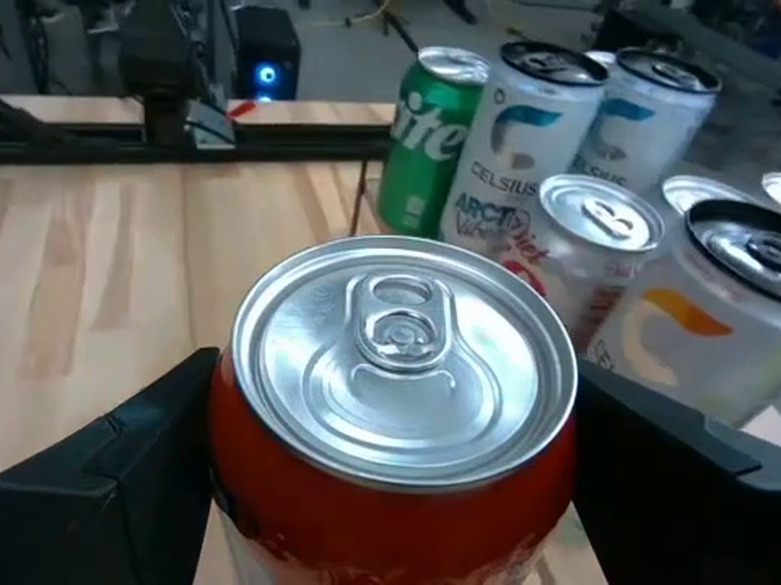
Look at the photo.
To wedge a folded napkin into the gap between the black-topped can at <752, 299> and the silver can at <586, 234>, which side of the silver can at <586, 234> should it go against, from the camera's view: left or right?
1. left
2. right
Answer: 2
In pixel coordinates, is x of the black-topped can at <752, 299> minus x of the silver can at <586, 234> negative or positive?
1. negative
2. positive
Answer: 2
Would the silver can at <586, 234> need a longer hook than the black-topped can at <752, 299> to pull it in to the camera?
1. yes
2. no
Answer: 1
